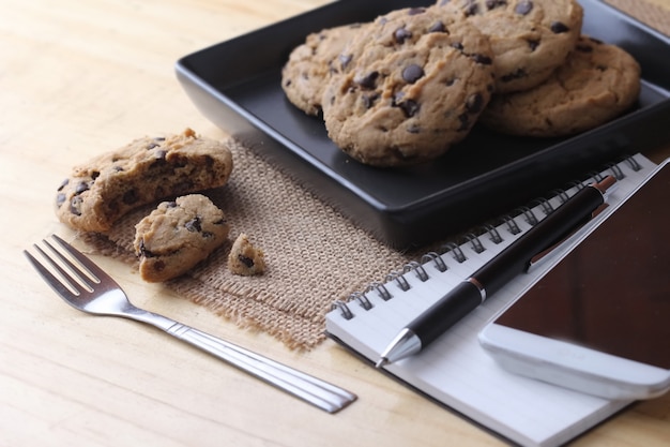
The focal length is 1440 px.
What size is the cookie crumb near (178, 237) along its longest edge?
About 3.9 cm.

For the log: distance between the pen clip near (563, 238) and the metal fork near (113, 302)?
About 17.8 cm.

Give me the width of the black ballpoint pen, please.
About 1.0 cm.

